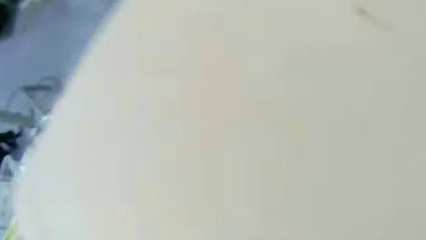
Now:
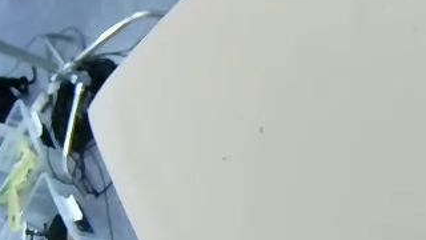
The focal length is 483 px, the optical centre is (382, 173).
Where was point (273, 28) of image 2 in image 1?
[143, 116]
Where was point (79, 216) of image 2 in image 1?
out of view
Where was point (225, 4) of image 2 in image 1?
[102, 92]
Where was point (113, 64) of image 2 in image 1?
hidden
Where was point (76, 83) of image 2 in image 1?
hidden
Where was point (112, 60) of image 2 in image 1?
hidden
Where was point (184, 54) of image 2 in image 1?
[75, 148]
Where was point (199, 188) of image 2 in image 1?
out of view
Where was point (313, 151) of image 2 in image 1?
out of view
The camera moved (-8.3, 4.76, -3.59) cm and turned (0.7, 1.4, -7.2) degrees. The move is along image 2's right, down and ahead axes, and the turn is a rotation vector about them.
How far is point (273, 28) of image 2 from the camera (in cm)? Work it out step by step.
Match in image 1: (143, 116)
Lens distortion: too large to triangulate
Depth by eye ~ 32.5 cm
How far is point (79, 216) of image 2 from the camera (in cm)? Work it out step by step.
Match in image 1: out of view, so can't triangulate
Depth by eye ~ 143.7 cm
